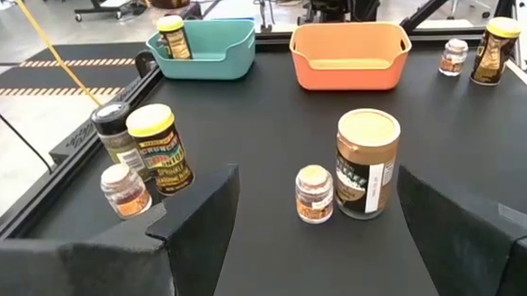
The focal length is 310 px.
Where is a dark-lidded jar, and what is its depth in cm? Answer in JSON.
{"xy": [109, 116], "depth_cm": 35.0}
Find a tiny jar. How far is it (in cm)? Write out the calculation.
Pixel: (313, 179)
Opposite edges: (314, 164), (314, 223)
Size in pixels = 223 - 164 = 59 px
True size: about 6.6 cm
Depth = focal length * true size / size in pixels = 310 * 6.6 / 59 = 34.7 cm
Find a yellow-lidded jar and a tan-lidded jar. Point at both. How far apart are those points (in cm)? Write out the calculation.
Yellow-lidded jar: pixel (150, 121), depth: about 33.6 cm
Tan-lidded jar: pixel (367, 126), depth: about 29.7 cm
Difference in the image plane: about 23.0 cm
Depth difference = 33.6 - 29.7 = 3.9 cm
Straight-line distance = sqrt(difference in the image plane^2 + depth difference^2) = sqrt(23.0^2 + 3.9^2) = 23.3 cm
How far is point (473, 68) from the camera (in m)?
0.56
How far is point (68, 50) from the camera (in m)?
3.06
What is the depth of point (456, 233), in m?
0.07
